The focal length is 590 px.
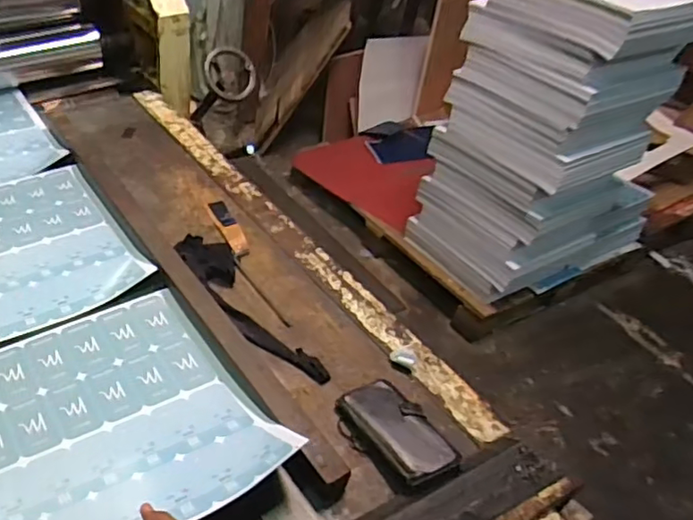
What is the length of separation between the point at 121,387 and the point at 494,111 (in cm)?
148.1

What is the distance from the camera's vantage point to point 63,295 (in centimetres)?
85.3

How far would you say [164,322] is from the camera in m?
0.846

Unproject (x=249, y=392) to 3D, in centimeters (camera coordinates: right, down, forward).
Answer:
(-12.7, 17.3, 74.9)

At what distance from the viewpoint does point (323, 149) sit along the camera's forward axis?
268.0 centimetres

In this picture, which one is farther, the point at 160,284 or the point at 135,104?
the point at 135,104

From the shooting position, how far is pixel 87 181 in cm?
107.5

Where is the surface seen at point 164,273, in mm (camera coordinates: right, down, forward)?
(-286, 21, 892)

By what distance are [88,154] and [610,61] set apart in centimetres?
123.8

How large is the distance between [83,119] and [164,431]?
2.665ft

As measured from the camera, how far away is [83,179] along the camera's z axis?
1082 millimetres

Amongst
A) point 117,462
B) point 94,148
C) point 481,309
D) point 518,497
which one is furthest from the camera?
point 481,309

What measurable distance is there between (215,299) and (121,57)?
3.079ft

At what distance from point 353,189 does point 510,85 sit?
2.387 ft

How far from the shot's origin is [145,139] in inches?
48.63

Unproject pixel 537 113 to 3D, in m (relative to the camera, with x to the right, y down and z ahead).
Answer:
(0.477, -0.376, 1.798)

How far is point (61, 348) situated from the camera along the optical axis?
771 mm

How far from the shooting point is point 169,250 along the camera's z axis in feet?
3.008

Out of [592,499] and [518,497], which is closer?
[518,497]

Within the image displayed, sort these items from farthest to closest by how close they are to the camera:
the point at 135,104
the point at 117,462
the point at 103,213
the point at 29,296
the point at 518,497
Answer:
the point at 135,104
the point at 103,213
the point at 29,296
the point at 518,497
the point at 117,462

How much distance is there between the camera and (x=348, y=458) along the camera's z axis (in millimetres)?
738

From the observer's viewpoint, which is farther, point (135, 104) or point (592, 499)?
point (592, 499)

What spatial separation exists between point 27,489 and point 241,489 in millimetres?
250
